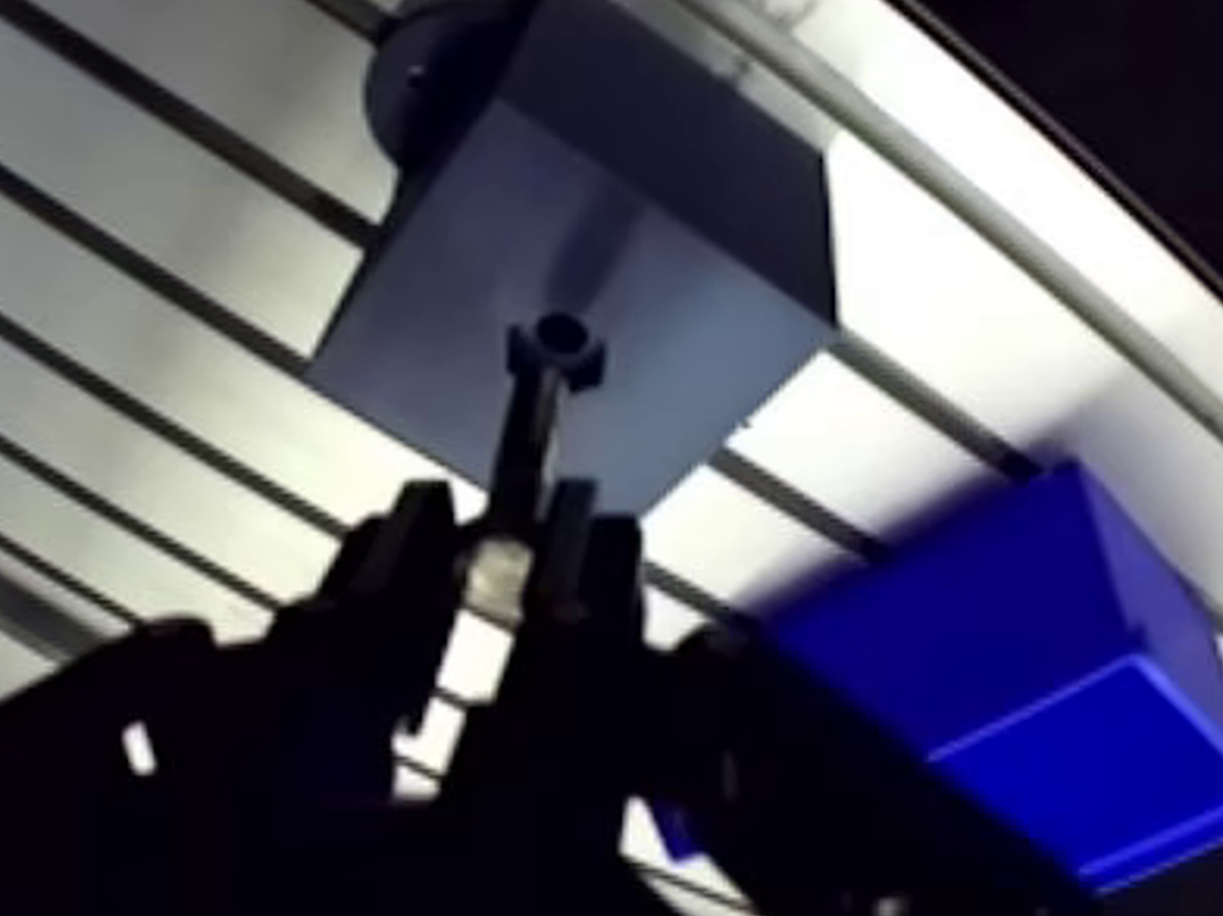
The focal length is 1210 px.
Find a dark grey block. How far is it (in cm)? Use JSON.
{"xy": [614, 201], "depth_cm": 19.9}
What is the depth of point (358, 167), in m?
0.274
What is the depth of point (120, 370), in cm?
31.8
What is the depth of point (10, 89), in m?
0.261
